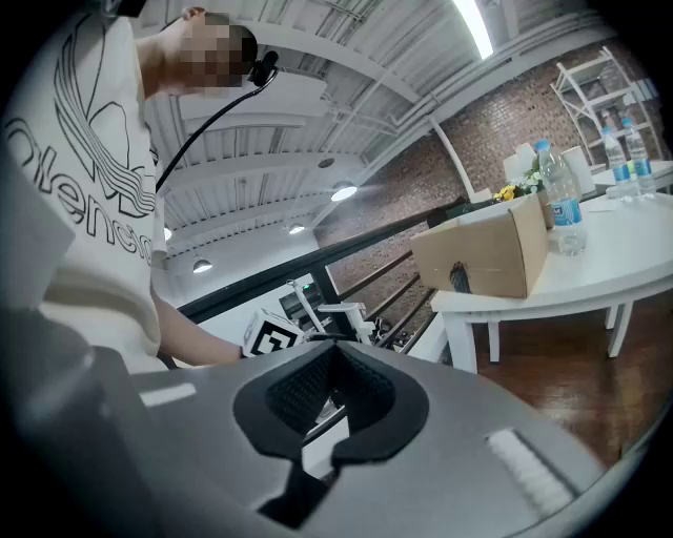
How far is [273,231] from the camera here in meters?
4.808

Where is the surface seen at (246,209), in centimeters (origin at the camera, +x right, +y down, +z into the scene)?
(-206.0, -128.8, 322.0)

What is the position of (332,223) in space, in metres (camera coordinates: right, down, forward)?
(-0.136, -1.326, 4.804)

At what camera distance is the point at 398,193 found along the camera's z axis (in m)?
2.728

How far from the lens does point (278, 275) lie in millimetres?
495

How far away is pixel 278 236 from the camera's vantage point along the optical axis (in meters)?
4.886

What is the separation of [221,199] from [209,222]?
0.737m

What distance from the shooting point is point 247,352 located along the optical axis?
0.633ft

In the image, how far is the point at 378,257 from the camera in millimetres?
3472

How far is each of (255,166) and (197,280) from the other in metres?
3.730

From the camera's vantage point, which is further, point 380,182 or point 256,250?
point 256,250

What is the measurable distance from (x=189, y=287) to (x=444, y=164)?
6.382 meters

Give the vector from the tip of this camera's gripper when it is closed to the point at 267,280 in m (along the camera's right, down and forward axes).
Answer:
(-0.215, -0.009, 0.376)

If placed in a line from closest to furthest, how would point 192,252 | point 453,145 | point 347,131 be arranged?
point 453,145 → point 347,131 → point 192,252

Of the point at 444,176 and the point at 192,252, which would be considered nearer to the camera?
the point at 444,176

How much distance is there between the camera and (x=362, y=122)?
6.129 feet

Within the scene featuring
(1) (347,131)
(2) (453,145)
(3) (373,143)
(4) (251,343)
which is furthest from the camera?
(3) (373,143)

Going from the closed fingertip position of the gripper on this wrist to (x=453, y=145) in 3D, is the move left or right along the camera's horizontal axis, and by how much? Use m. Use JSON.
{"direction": "right", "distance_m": 1.729}

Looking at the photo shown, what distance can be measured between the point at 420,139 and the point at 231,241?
5110mm

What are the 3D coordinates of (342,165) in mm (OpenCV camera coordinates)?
(99, -1974, 2807)

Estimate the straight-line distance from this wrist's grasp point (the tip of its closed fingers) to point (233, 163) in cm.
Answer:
255.8

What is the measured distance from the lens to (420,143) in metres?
2.138

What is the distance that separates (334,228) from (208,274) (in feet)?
12.889

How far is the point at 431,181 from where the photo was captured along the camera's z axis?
216.7 centimetres

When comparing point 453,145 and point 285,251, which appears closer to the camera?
point 453,145

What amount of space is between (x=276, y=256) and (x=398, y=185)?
12.848ft

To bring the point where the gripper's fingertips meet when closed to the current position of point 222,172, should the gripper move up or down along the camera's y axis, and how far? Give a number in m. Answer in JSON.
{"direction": "up", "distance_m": 1.279}
